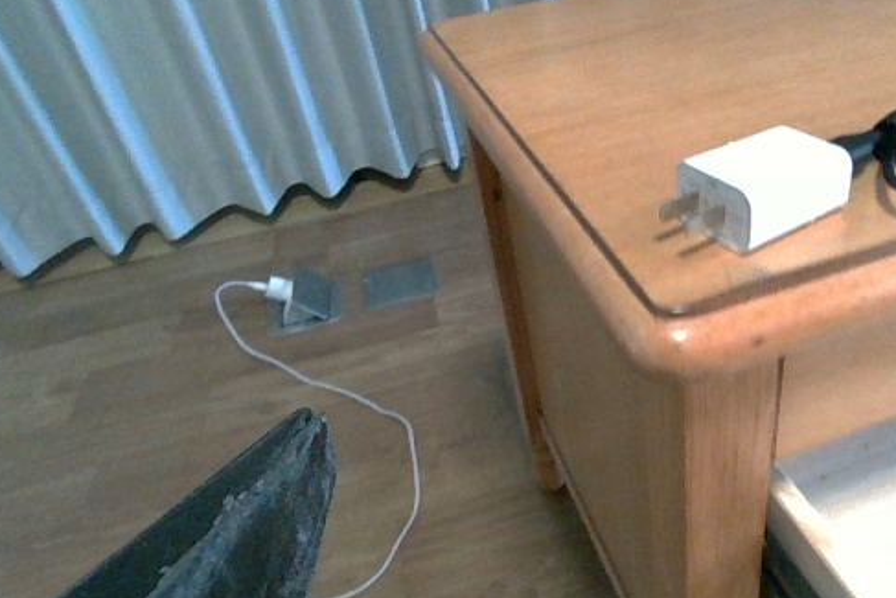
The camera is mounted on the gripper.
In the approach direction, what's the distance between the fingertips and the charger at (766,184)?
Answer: 142 millimetres from the fingertips.
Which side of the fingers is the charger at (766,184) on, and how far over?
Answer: Something like 62 millimetres right.
